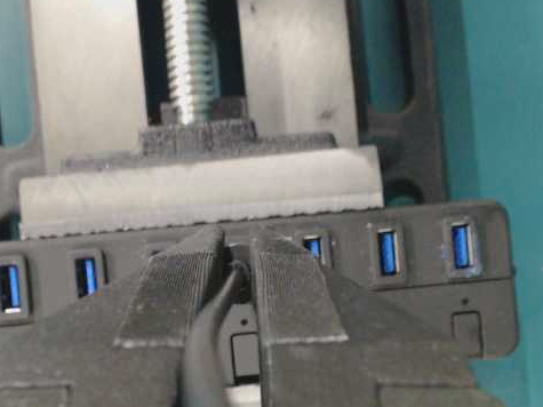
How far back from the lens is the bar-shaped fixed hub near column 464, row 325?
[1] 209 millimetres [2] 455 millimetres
1

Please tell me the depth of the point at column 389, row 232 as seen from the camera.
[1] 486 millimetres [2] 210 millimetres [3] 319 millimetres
2

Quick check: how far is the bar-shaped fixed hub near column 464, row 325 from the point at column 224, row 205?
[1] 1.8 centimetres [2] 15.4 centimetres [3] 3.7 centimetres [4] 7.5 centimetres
4

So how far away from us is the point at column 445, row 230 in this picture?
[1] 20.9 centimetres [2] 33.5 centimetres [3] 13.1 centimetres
1

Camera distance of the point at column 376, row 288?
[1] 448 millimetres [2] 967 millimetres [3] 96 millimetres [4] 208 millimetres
4

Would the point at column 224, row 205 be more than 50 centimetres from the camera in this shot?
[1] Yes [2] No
2

